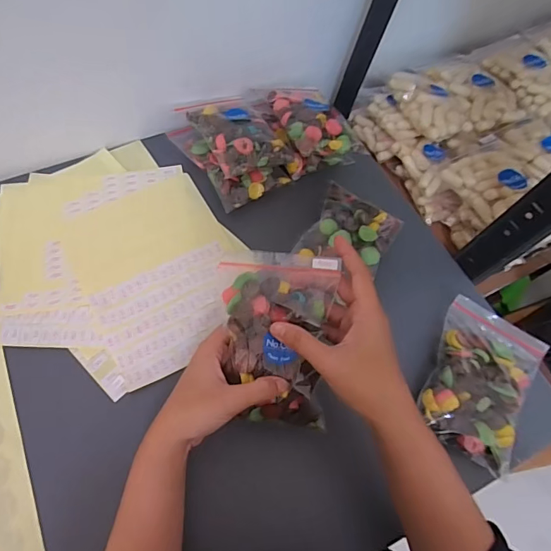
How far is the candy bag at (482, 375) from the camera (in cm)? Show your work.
Edges: (502, 318), (458, 449)
Physical span ≈ 13.0 cm
Span in pixels = sqrt((502 - 458)^2 + (449 - 318)^2) = 138 px
Focal length ≈ 420 px
Distance from the camera = focal length * physical span / span in pixels = 420 * 13.0 / 138 = 39.6 cm
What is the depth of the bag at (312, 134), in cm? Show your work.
Edges: (263, 88), (311, 172)
Physical span ≈ 11.3 cm
Span in pixels = sqrt((311 - 263)^2 + (172 - 88)^2) = 97 px
Distance from the camera = focal length * physical span / span in pixels = 420 * 11.3 / 97 = 48.9 cm
